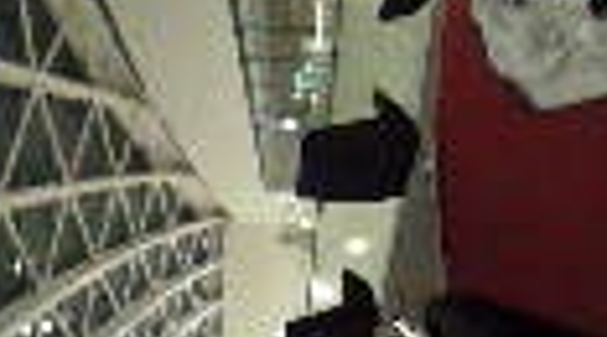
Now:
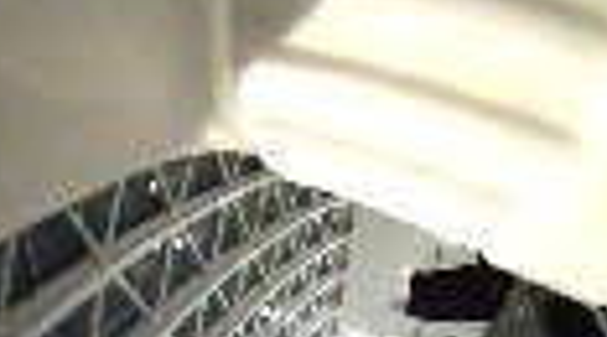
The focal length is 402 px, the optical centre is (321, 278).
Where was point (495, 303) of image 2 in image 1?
[367, 335]
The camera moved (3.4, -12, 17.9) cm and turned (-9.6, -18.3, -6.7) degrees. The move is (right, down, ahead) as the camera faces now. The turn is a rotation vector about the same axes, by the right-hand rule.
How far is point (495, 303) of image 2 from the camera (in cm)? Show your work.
Same point in image 1: (367, 335)
Lens distortion: too large to triangulate
Depth ~ 252.1 cm
